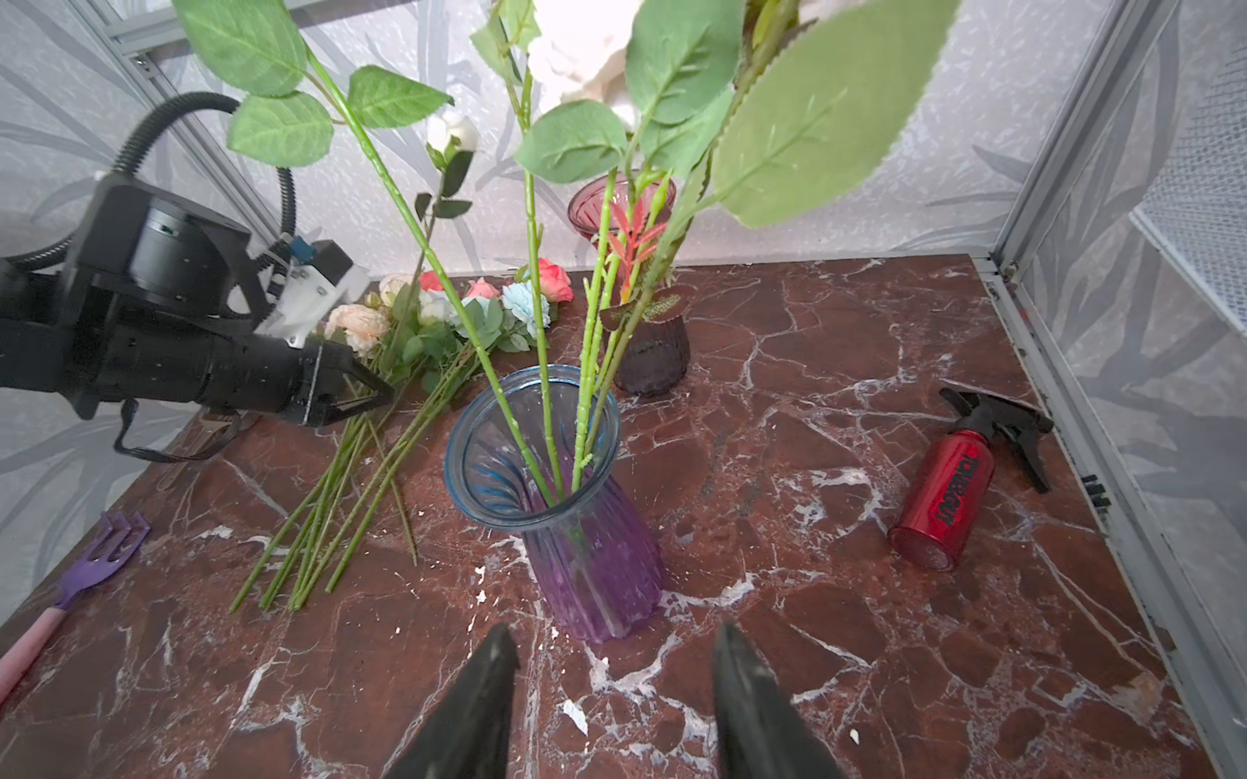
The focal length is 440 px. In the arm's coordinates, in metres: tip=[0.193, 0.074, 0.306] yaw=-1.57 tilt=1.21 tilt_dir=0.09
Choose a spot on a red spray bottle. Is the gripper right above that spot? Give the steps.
Red spray bottle: pixel (945, 492)
Where the gripper would land: (691, 761)
Offset right in the picture ≈ 0.225 m
Offset up in the picture ≈ 0.152 m
Picture right, in the arm's axes = (cos(yaw), sin(yaw)) = (cos(-1.57), sin(-1.57)) = (0.001, -1.000)
Picture up, in the arm's axes = (-sin(yaw), cos(yaw)) = (1.000, 0.001)
Move = offset right × picture right + offset up × picture up = 0.225 × (0.001, -1.000) + 0.152 × (1.000, 0.001) = (0.152, -0.225) m
New position = tip + move = (0.193, 0.074) + (0.152, -0.225) = (0.345, -0.151) m
Distance to move = √(0.152² + (-0.225)²) = 0.272 m
Lined up (within 0.02 m)? 0.272 ≥ 0.02, so no
